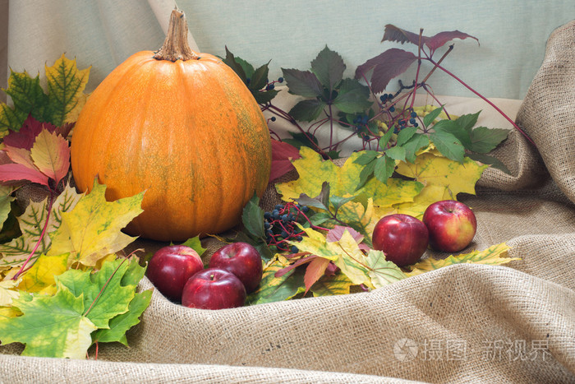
1. How wide does the orange pumpkin at pixel column 174, row 140 measure?
[A] 16 centimetres
[B] 23 centimetres
B
2. how long the red apple at pixel column 213, row 290 in real life
[A] 28 centimetres
[B] 6 centimetres
[C] 58 centimetres
[D] 13 centimetres
B
3. Give an estimate of the overall length of the leaf stem at pixel column 485, row 100.
[A] 32 centimetres
[B] 55 centimetres
[C] 11 centimetres
[D] 19 centimetres
D
4. What size is the yellow maple leaf at pixel column 342, row 180 along its longest edge?
[A] 10 centimetres
[B] 6 centimetres
[C] 3 centimetres
[D] 19 centimetres
D
5. What is the depth value of the orange pumpkin at pixel column 174, row 140?
[A] 86 centimetres
[B] 51 centimetres
[C] 31 centimetres
A
6. The red apple at pixel column 213, row 290 — depth?
[A] 75 centimetres
[B] 153 centimetres
A
